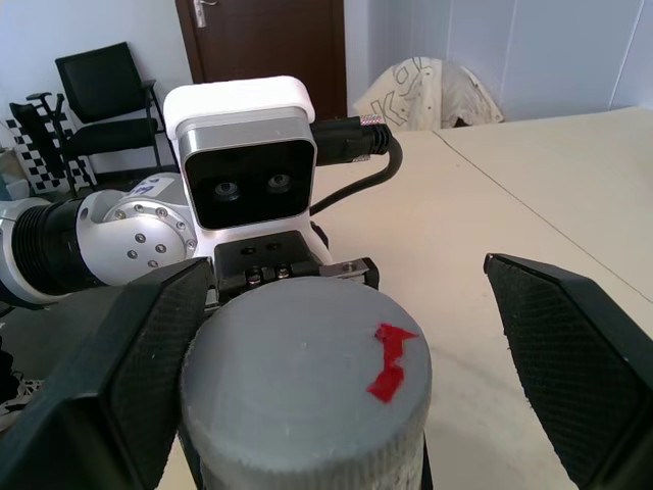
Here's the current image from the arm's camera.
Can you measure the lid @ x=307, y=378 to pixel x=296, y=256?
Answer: 7.7 cm
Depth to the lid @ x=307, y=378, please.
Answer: 7.1 cm
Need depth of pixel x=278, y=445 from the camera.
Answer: 6.2 cm
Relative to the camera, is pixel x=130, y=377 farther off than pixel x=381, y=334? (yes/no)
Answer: No
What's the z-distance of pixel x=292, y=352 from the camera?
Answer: 7.6 cm
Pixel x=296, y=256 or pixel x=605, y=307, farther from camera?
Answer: Pixel x=296, y=256
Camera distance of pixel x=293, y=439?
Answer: 6.2 cm
